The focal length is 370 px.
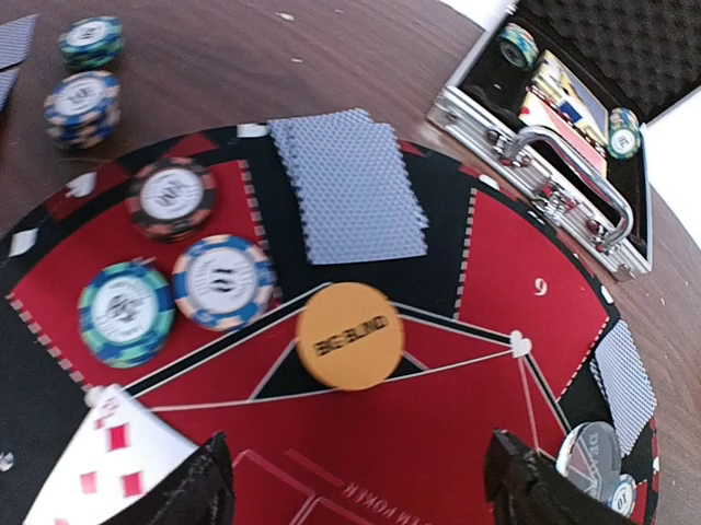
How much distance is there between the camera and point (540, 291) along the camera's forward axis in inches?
8.32

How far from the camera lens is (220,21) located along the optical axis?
216 mm

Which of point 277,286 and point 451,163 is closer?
point 277,286

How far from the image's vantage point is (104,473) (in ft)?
0.356

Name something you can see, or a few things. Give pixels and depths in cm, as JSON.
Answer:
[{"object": "orange marker disc", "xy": [349, 336], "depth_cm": 16.0}]

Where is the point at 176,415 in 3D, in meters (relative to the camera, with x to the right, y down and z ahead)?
(-0.072, 0.063, 0.129)

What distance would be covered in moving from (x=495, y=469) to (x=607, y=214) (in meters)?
0.208

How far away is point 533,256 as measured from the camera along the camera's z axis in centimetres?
21.9

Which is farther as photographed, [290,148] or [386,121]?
[386,121]

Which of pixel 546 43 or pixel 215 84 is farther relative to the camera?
pixel 546 43

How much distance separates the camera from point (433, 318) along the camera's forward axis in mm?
181

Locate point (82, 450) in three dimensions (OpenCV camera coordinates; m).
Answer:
(-0.111, 0.078, 0.109)

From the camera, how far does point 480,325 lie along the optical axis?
18.9 centimetres

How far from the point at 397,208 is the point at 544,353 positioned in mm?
122

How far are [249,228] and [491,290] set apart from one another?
13.3 centimetres

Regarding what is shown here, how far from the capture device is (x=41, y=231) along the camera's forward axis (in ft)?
0.433

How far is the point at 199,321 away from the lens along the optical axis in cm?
13.7

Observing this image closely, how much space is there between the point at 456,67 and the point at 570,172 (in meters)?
0.134
